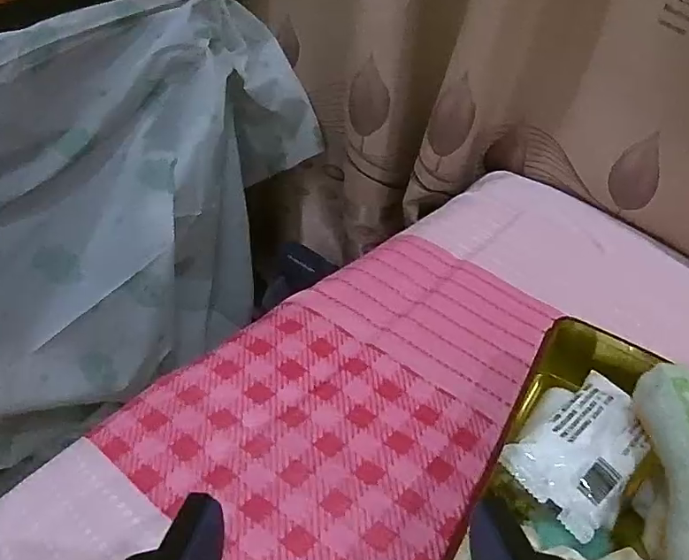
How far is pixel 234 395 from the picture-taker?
0.289m

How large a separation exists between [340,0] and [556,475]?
0.619 meters

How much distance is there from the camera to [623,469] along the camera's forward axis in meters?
0.220

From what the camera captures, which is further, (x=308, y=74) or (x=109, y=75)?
(x=308, y=74)

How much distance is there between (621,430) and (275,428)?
17.8 cm

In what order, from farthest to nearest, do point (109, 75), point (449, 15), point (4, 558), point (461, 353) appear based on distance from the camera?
point (109, 75) > point (449, 15) > point (461, 353) > point (4, 558)

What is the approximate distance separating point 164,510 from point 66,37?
533 mm

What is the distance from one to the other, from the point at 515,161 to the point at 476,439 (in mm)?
406

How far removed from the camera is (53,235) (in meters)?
0.600

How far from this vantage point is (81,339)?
2.091 ft

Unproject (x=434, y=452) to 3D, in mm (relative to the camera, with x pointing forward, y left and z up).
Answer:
(272, -48, -90)

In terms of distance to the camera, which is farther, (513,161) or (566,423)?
(513,161)

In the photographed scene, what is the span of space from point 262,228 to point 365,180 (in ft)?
1.081

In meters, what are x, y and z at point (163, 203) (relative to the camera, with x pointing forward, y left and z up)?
(0.654, 0.226, 0.101)

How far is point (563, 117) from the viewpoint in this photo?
536 mm

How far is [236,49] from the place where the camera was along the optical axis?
2.315 feet

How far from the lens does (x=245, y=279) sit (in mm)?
878

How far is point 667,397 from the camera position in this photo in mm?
213

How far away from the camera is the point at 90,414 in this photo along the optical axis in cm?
69.9

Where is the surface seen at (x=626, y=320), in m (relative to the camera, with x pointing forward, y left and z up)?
(0.385, -0.221, -0.026)

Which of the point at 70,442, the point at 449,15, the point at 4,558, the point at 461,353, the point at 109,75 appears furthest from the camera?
the point at 70,442

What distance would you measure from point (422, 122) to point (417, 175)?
64 millimetres
